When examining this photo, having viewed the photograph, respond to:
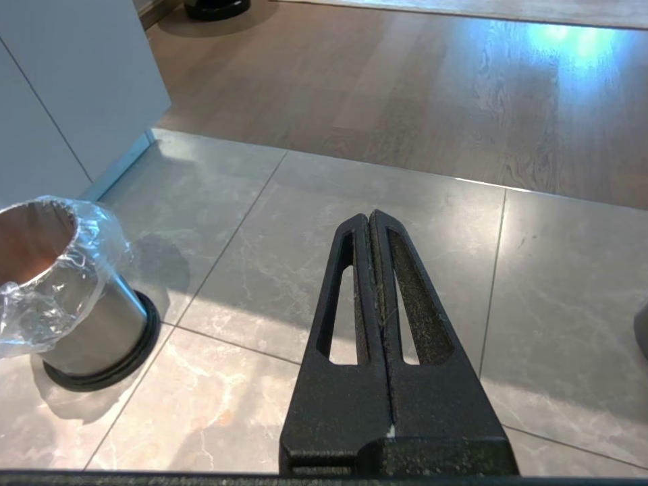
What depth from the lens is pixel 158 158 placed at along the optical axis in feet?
4.021

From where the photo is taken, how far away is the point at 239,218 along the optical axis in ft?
3.454

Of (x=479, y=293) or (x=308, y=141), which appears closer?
(x=479, y=293)

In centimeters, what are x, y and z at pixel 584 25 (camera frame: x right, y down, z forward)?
(95.1, -79.5, 154.3)

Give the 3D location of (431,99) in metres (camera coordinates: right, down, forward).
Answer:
(0.330, -0.436, 1.312)

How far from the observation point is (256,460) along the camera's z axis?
70.3cm

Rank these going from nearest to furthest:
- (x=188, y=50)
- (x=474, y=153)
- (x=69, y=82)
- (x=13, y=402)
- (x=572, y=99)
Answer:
(x=13, y=402)
(x=69, y=82)
(x=474, y=153)
(x=572, y=99)
(x=188, y=50)

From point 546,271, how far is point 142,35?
1.063m

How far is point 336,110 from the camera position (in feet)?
4.296

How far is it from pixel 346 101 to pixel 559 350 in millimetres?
921

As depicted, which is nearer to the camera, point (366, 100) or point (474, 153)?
point (474, 153)

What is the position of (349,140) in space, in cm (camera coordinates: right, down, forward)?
(7.3, -28.4, 121.0)

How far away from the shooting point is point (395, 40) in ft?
5.160

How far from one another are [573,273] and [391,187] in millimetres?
448

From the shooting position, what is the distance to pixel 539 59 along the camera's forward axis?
4.656ft

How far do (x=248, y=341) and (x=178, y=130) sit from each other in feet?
2.483

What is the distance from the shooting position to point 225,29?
67.68 inches

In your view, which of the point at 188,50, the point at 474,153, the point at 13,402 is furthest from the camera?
the point at 188,50

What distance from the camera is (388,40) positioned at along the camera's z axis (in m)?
1.568

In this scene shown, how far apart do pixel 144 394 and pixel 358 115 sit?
36.48 inches

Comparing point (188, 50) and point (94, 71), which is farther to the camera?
point (188, 50)

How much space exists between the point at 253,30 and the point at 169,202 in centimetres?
93.9

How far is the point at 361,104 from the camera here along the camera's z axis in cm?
132.2
